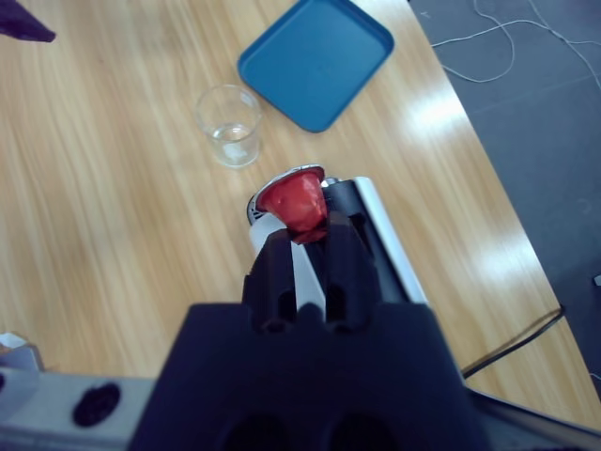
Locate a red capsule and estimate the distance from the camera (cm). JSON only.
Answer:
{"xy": [292, 199], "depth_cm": 11.6}

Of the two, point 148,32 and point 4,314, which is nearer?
point 4,314

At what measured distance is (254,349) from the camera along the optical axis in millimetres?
52

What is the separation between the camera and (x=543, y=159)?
1.401 meters

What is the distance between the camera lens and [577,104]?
4.931 ft

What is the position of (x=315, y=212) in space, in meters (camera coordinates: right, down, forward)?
(0.003, -0.011, 0.115)

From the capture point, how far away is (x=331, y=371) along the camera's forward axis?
48mm

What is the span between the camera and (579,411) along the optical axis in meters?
0.414

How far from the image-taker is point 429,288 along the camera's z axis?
16.04 inches

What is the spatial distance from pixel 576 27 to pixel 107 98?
2.562 metres

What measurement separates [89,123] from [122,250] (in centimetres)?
17.8

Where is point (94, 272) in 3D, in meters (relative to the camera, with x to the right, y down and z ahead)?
(-0.261, 0.041, 0.338)

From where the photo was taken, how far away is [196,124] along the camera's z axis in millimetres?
389

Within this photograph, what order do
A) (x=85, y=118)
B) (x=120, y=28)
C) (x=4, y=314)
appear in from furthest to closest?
(x=120, y=28)
(x=85, y=118)
(x=4, y=314)

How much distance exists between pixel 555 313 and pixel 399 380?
0.549 metres

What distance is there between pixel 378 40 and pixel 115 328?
570 mm

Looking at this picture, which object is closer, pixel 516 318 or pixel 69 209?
pixel 69 209

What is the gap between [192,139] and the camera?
0.385 metres
